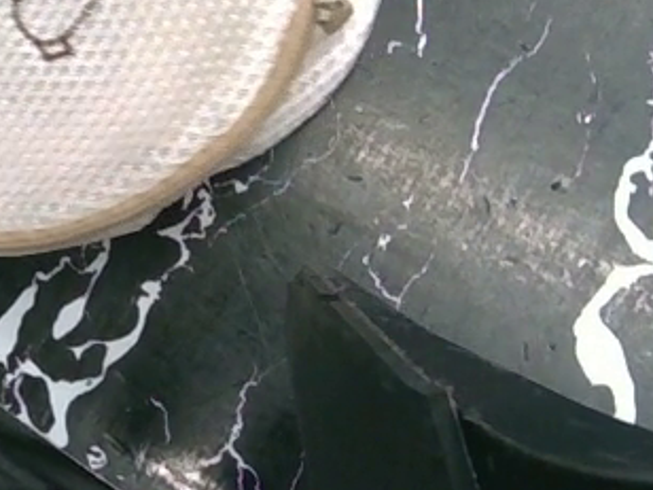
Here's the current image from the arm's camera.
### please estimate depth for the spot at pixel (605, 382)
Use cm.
27.3

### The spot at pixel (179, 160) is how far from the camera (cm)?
23.6

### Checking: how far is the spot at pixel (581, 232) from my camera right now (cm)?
27.6

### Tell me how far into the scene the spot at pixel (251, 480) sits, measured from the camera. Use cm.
27.1

